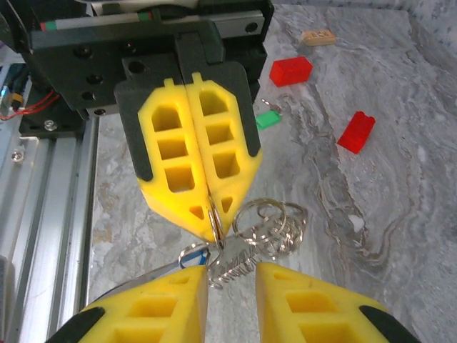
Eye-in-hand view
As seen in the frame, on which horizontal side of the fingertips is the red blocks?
right

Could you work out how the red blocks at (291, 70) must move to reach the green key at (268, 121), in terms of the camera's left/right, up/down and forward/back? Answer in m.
left: 0.042, down: 0.085 and back: 0.034

